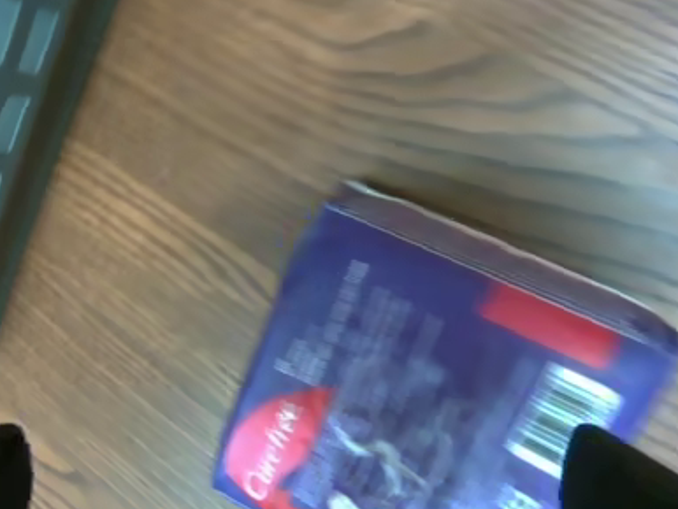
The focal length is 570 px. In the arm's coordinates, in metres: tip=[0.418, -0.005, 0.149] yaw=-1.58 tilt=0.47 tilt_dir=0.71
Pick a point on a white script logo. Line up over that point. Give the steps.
White script logo: at (274, 448)
Where the gripper would land: (376, 327)
Gap right in the image ≈ -0.037 m
Gap up in the image ≈ -0.048 m
Image right, in the arm's axes = (cos(yaw), sin(yaw)) = (cos(-1.58), sin(-1.58)) = (-0.009, -1.000)
Image up, in the arm's axes = (-sin(yaw), cos(yaw)) = (1.000, -0.009)
Move = gap right × image right + gap up × image up = -0.037 × (-0.009, -1.000) + (-0.048) × (1.000, -0.009) = (-0.048, 0.037) m
New position = tip + move = (0.418, -0.005) + (-0.048, 0.037) = (0.370, 0.032) m
Distance to move = √((-0.048)² + 0.037²) = 0.061 m
Lined up before the move (within 0.02 m)? 0.061 ≥ 0.02, so no
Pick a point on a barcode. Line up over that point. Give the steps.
Barcode: at (564, 413)
Where the gripper would land: (376, 327)
Gap right in the image ≈ 0.057 m
Gap up in the image ≈ -0.020 m
Image right, in the arm's axes = (cos(yaw), sin(yaw)) = (cos(-1.58), sin(-1.58)) = (-0.009, -1.000)
Image up, in the arm's axes = (-sin(yaw), cos(yaw)) = (1.000, -0.009)
Move = gap right × image right + gap up × image up = 0.057 × (-0.009, -1.000) + (-0.020) × (1.000, -0.009) = (-0.021, -0.057) m
New position = tip + move = (0.418, -0.005) + (-0.021, -0.057) = (0.397, -0.062) m
Distance to move = √((-0.021)² + (-0.057)²) = 0.061 m
Lined up before the move (within 0.02 m)? 0.061 ≥ 0.02, so no
